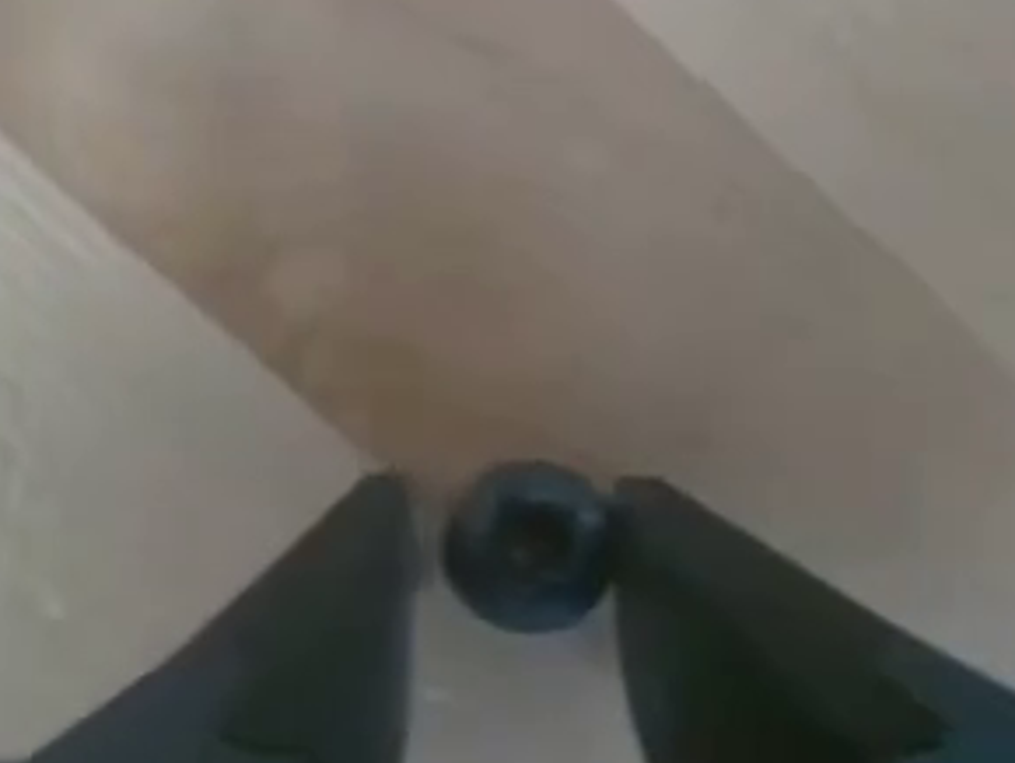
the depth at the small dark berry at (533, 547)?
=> Estimated at 0.094 m.
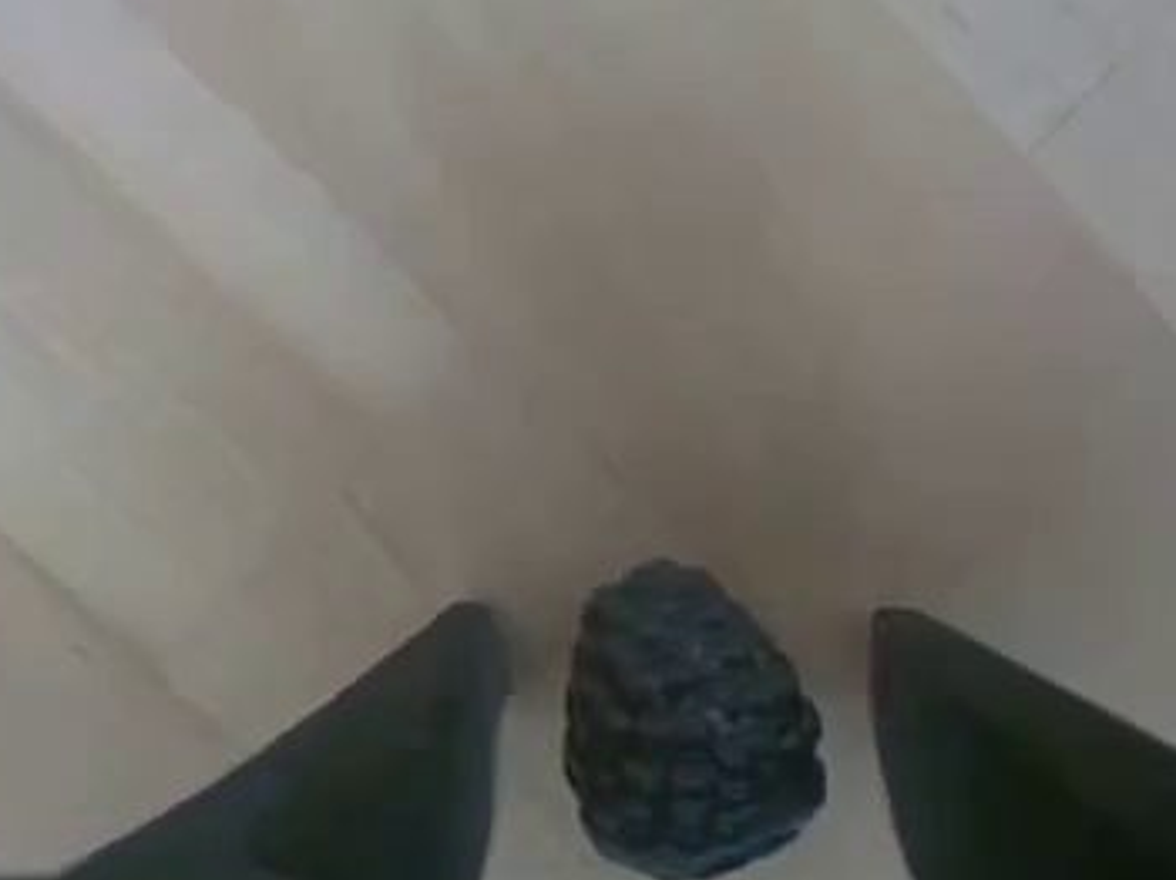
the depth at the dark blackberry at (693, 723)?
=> Estimated at 0.077 m.
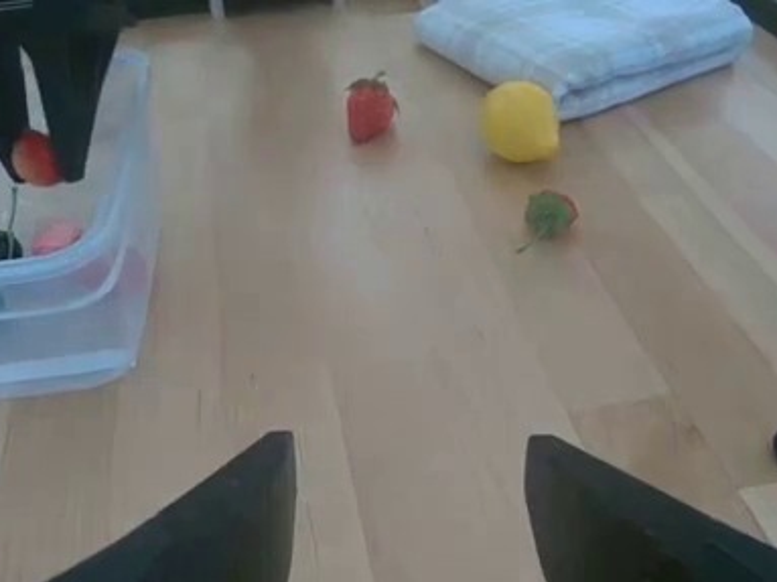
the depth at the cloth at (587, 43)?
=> Estimated at 0.398 m.
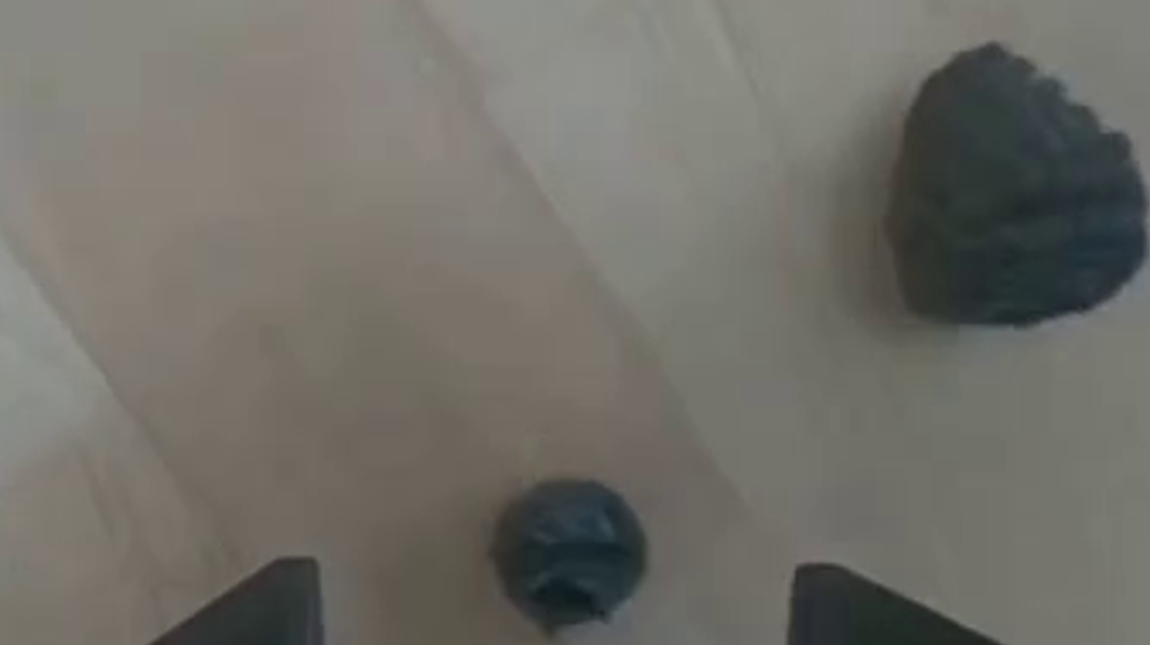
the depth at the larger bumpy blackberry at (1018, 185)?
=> Estimated at 0.095 m.
